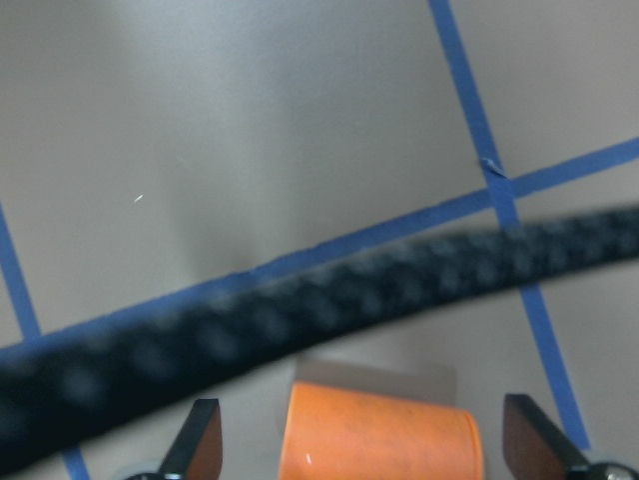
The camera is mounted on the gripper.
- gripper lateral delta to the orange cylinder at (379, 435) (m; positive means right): 0.01
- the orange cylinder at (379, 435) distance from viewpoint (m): 0.19
